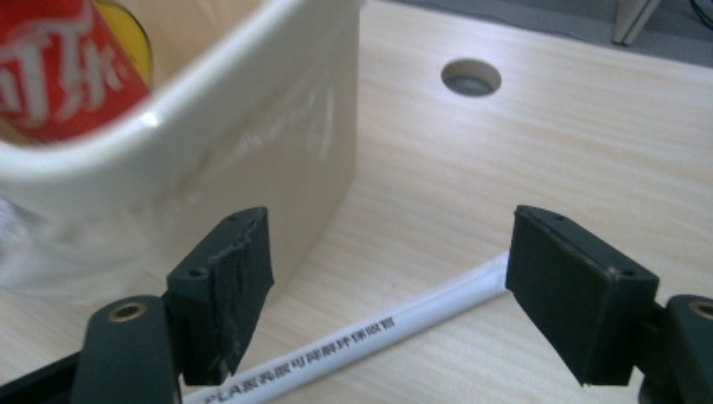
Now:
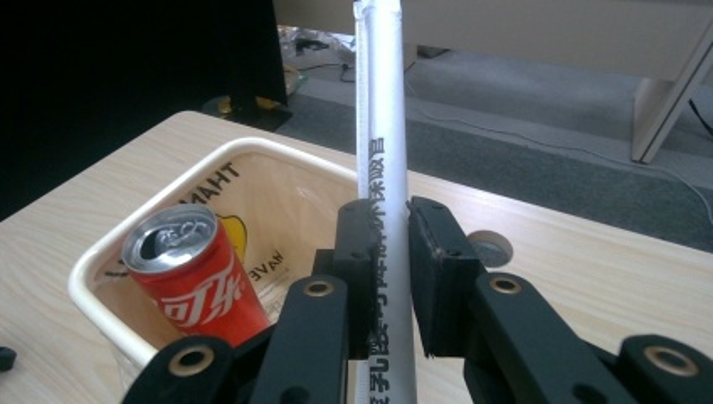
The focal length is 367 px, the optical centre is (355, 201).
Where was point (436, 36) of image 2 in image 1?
out of view
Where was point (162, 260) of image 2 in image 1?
out of view
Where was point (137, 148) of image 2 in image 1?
out of view
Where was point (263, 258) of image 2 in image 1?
hidden
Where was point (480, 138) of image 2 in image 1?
hidden
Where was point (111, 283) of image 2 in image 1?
out of view
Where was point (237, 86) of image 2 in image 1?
out of view
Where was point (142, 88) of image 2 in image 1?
out of view
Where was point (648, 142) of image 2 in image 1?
[632, 20]
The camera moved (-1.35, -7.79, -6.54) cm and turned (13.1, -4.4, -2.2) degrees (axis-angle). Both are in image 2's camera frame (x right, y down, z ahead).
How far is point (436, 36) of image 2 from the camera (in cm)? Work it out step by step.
Match in image 1: out of view, so can't triangulate
Depth ≈ 154.2 cm
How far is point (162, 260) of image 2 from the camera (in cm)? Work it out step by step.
Match in image 1: out of view, so can't triangulate
Depth ≈ 20.2 cm
